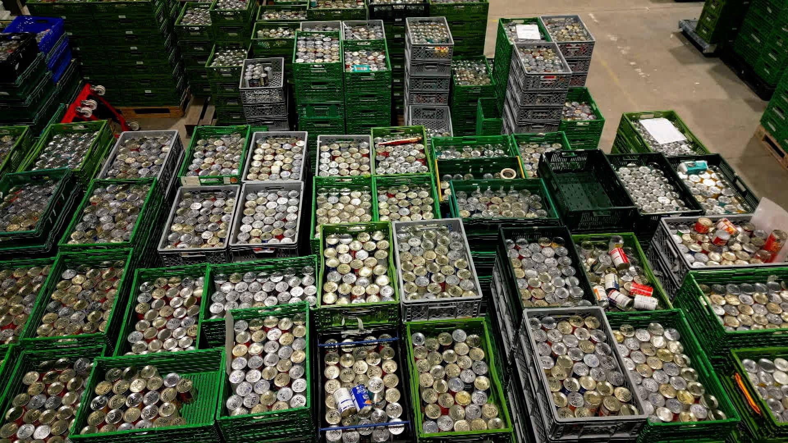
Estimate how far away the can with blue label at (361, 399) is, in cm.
331.1
